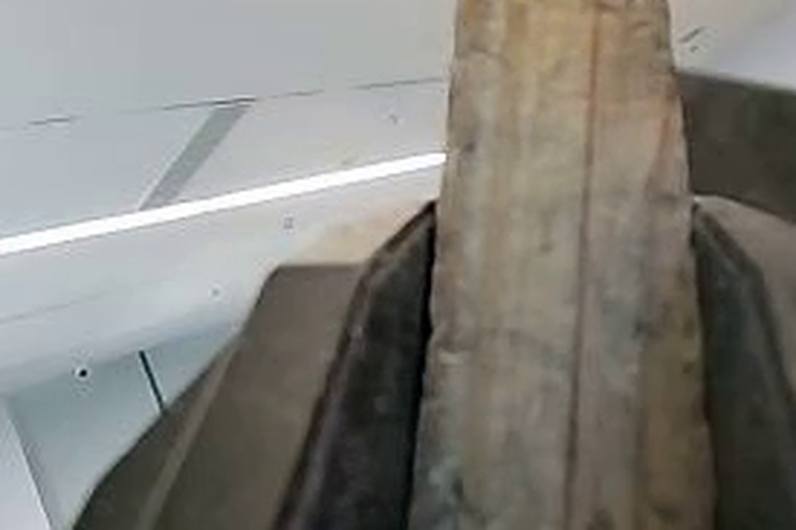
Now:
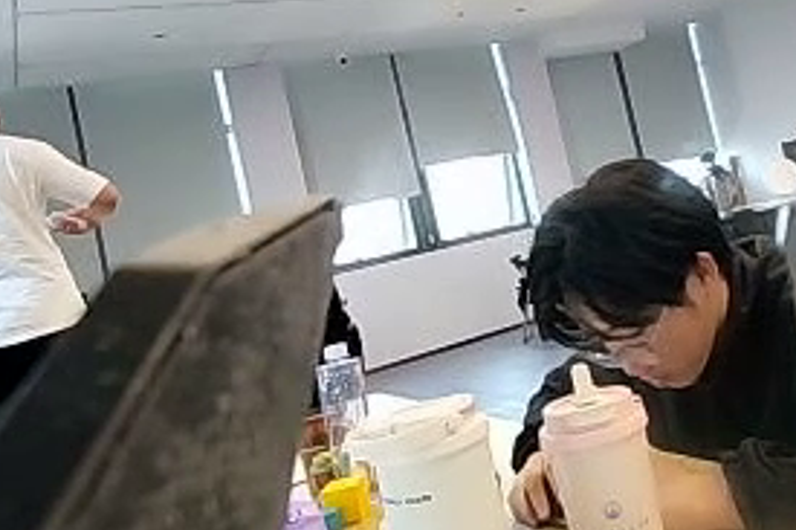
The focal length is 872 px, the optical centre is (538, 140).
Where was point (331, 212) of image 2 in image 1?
moved
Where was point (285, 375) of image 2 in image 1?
on the gripper
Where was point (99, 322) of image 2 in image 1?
on the gripper
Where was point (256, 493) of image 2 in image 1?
on the gripper
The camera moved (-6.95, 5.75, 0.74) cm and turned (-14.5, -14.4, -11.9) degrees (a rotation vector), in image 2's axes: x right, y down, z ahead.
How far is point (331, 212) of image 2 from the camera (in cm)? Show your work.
Match in image 1: it moved, so can't triangulate
Depth by eye: about 9.3 cm
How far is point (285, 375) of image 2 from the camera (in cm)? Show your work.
Match in image 1: it moves with the camera, so can't triangulate
Depth by eye: about 8.2 cm
